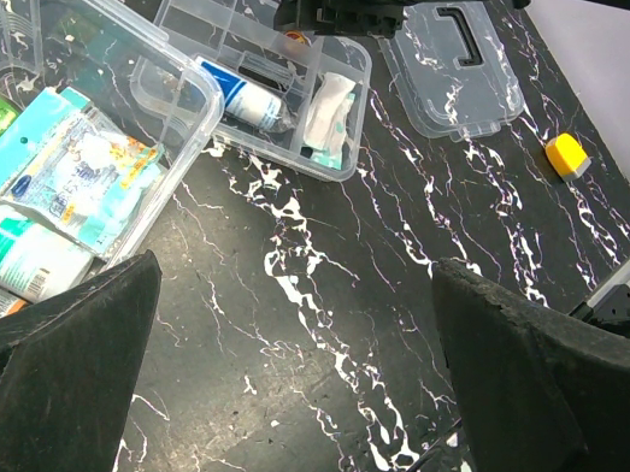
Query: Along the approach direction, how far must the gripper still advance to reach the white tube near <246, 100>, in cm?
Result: 24.3 cm
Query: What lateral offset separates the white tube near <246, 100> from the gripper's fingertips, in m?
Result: left: 0.044 m
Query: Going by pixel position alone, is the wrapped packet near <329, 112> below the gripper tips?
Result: no
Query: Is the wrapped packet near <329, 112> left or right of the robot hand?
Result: right
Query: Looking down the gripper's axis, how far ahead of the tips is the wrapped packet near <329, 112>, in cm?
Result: 27.4 cm
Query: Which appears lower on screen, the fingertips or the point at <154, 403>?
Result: the point at <154, 403>
